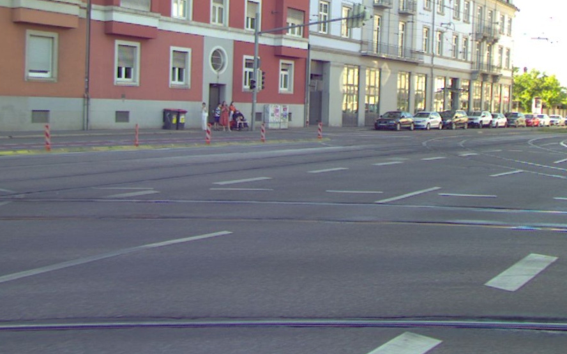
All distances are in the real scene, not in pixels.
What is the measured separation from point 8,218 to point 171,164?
20.7 ft

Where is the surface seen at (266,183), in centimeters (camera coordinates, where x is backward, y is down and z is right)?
(-1119, 10, -31)

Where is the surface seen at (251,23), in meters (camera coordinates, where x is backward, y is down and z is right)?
(-38.13, -9.08, -1.95)

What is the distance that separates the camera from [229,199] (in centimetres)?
926

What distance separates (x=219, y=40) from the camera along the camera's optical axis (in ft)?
116

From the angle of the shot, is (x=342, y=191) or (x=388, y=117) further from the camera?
(x=388, y=117)

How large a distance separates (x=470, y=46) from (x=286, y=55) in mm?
33333

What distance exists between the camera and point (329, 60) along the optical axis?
45.1 metres

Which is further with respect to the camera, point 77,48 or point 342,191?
point 77,48

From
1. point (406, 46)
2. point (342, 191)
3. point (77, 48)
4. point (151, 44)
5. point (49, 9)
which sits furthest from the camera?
point (406, 46)

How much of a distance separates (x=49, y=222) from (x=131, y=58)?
25.0 m

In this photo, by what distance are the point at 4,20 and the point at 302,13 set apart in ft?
68.5

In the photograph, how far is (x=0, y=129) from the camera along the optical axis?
24.3m

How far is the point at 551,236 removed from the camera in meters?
7.48

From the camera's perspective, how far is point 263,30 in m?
38.5

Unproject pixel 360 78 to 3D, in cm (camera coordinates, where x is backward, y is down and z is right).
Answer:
(-4905, -747, 597)

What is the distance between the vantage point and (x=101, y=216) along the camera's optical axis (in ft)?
24.6

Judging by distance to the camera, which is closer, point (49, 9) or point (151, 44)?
point (49, 9)

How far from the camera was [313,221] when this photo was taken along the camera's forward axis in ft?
25.7

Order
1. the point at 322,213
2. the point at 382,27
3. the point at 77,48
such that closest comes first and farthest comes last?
the point at 322,213
the point at 77,48
the point at 382,27

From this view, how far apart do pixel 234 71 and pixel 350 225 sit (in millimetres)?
30350

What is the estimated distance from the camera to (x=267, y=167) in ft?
44.6

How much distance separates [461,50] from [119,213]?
63012 mm
